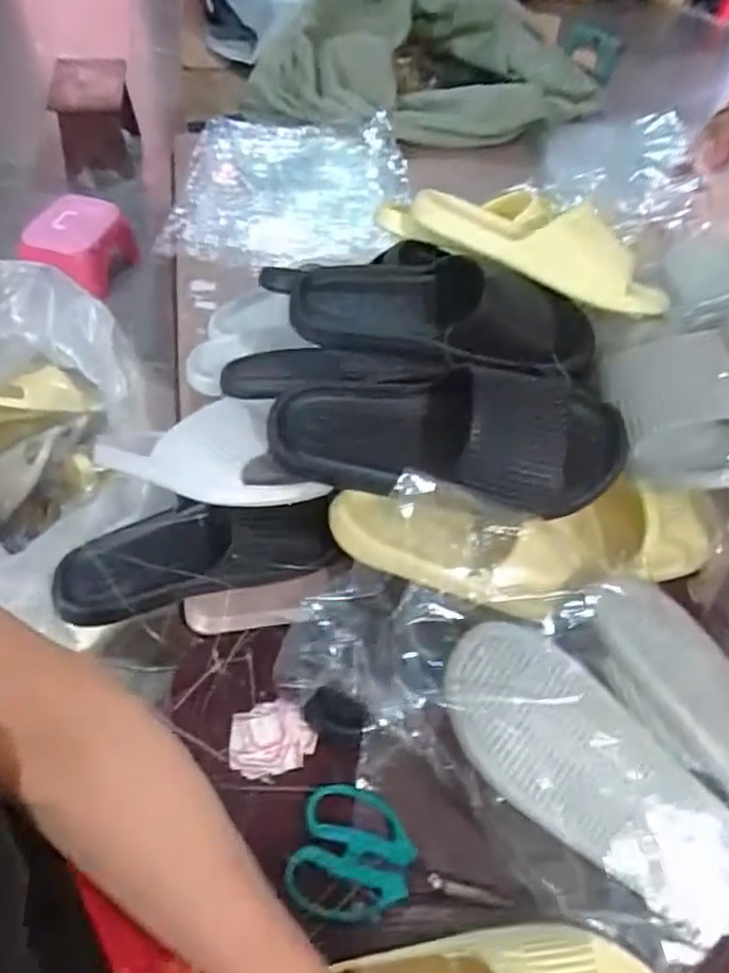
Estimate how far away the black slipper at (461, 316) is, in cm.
59.8
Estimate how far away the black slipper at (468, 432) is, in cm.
52.9
